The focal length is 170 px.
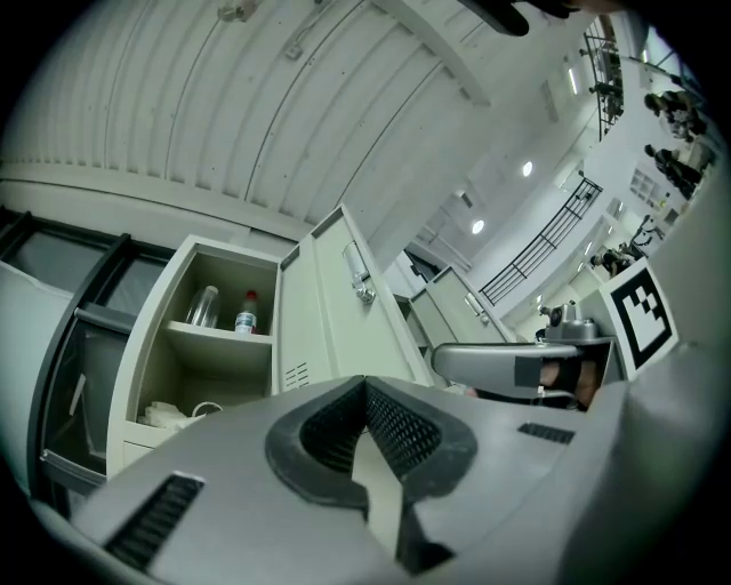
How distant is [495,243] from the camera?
18.310 feet

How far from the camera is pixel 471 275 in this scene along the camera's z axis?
20.592 ft

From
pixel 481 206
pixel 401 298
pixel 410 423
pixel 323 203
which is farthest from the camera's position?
pixel 481 206

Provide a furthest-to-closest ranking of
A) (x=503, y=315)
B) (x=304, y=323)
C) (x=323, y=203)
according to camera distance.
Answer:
(x=503, y=315) > (x=323, y=203) > (x=304, y=323)

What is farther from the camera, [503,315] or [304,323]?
[503,315]

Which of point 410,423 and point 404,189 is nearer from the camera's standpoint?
point 410,423

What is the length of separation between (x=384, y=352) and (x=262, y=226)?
1.42 m

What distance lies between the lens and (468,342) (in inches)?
22.14

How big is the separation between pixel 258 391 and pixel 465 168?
207.4cm

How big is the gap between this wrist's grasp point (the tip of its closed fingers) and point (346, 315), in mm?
140

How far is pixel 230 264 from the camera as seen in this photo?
413 mm

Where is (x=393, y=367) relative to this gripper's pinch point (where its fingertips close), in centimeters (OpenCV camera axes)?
(2.1, 2.5, 6.0)

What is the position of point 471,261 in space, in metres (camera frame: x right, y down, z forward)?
(4.331, -1.292, 6.382)

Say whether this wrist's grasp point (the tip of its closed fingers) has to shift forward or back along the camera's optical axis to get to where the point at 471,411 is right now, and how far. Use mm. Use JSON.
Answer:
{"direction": "back", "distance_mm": 56}

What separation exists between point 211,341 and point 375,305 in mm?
363

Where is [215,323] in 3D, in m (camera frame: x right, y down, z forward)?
(-0.399, 0.084, 0.370)

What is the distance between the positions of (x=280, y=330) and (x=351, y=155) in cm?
142.2

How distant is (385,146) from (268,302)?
1.45 meters

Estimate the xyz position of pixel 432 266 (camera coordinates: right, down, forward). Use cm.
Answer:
(229.6, -88.6, 567.5)

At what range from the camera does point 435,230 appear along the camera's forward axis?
4.90m

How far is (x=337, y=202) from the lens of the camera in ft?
4.68

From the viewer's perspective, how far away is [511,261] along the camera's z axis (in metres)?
5.06

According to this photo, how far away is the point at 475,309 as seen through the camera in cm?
58.1

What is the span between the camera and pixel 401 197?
1.54 meters

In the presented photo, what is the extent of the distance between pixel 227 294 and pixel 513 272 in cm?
737.0

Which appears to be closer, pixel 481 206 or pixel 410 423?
pixel 410 423

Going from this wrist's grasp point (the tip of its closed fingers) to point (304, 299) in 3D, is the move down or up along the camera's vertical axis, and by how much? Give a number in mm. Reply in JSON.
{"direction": "up", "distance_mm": 39}
